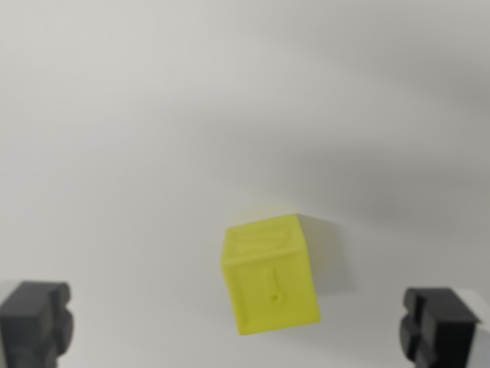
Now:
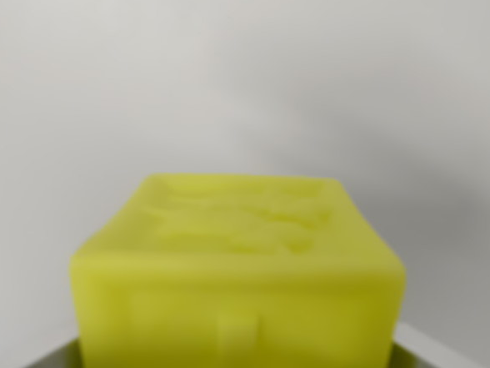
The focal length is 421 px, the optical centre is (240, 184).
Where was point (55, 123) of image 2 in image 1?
[121, 263]
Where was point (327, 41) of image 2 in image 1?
[316, 152]
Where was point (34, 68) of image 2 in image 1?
[96, 228]
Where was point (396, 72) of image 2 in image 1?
[378, 160]
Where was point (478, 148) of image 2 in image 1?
[465, 200]
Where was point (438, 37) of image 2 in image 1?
[406, 126]
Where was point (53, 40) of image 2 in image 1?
[105, 205]
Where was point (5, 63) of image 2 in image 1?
[74, 230]
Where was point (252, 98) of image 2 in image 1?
[268, 208]
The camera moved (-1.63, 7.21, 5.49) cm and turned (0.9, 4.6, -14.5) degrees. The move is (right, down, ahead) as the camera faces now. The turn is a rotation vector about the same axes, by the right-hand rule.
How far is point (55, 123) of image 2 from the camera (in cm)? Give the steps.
Match in image 1: (121, 263)
Lens distortion: small
Without the rotation = (121, 263) rotated by (-0.9, -4.6, 14.5) degrees = (66, 234)
Disparity in y = 234 - 123 = 111 px
Pixels from centre = 234 - 184 = 50 px
Depth = (focal length * move down - pixels from centre * move ahead) / disparity = (421 * 7.21 - 50 * 5.49) / 111 = (3035.41 - 274.5) / 111 = 2760.91 / 111 = 24.9 cm
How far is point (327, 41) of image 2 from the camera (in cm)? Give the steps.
Match in image 1: (316, 152)
Lens distortion: small
Without the rotation = (316, 152) rotated by (-0.9, -4.6, 14.5) degrees = (287, 174)
Disparity in y = 174 - 41 = 133 px
Pixels from centre = 174 - 184 = -10 px
Depth = (focal length * move down - pixels from centre * move ahead) / disparity = (421 * 7.21 - (-10) * 5.49) / 133 = (3035.41 - (-54.9)) / 133 = 3090.31 / 133 = 23.2 cm
